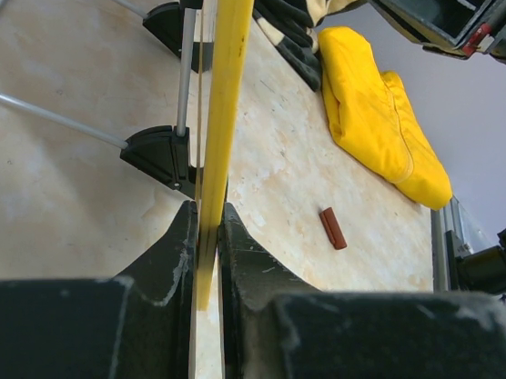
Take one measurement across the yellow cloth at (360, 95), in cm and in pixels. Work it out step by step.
Real size ≈ 29.7 cm
Endpoints: (327, 28), (410, 198)
Size in the image = √((410 − 327)² + (198 − 28)²) = 189 px
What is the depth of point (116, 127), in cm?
25.9
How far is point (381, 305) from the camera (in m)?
0.040
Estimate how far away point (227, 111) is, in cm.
9.0
